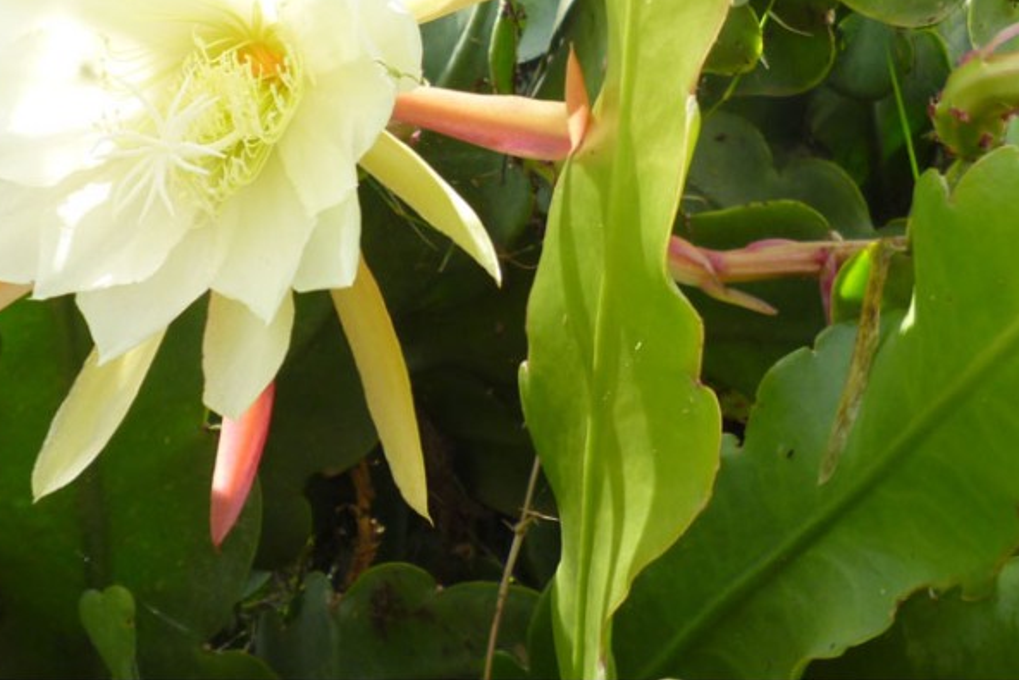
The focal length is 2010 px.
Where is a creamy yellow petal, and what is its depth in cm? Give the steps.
Position in the image: (384, 381)
Edges: (360, 264), (426, 519)
Size in the image = sqrt((426 - 360)^2 + (519 - 264)^2) = 263 px
Physical size ≈ 6.0 cm
Depth = focal length * physical size / size in the image = 2010 * 6.0 / 263 = 45.9 cm
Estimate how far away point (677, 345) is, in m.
0.40
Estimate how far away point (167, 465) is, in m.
0.52
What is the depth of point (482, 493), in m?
0.60
